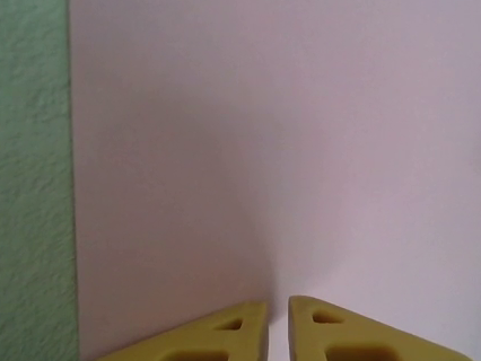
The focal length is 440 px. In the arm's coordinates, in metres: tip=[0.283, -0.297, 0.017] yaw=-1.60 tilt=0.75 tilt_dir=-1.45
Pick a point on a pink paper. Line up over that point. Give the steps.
Pink paper: at (321, 77)
Spot straight below the gripper: (269, 313)
Offset right in the picture ≈ 0.011 m
Offset up in the picture ≈ 0.050 m
Picture right, in the arm's axes = (cos(yaw), sin(yaw)) = (cos(-1.60), sin(-1.60)) = (-0.029, -1.000)
Picture up, in the arm's axes = (-sin(yaw), cos(yaw)) = (1.000, -0.029)
Move = offset right × picture right + offset up × picture up = 0.011 × (-0.029, -1.000) + 0.050 × (1.000, -0.029) = (0.050, -0.012) m
Target = tip + move = (0.283, -0.297) + (0.050, -0.012) = (0.333, -0.309) m
Length of the move = √(0.050² + (-0.012)²) = 0.051 m
Already lined up (within 0.02 m)? 0.051 ≥ 0.02, so no
